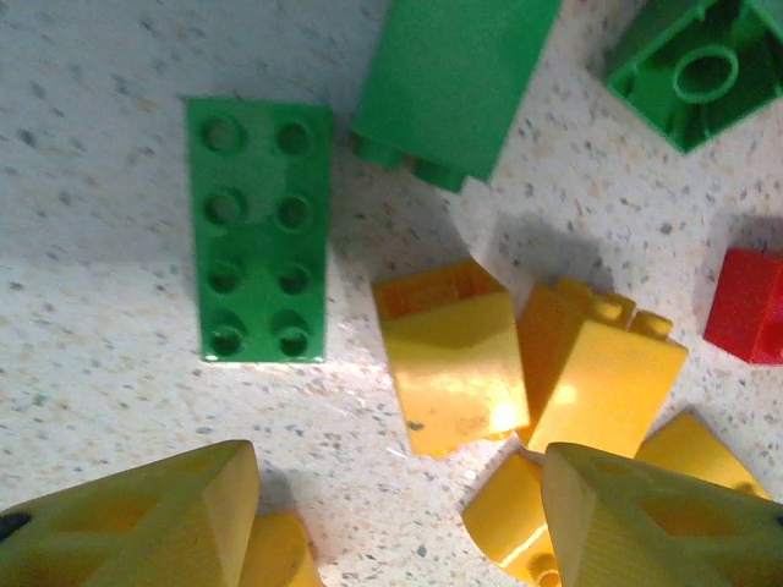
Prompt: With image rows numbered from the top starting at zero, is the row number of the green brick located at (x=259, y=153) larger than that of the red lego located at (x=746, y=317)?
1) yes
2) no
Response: 2) no

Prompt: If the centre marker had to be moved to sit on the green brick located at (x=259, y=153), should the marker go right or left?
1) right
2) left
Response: 2) left

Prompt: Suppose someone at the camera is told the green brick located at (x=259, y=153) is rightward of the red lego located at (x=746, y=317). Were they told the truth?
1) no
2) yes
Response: 1) no

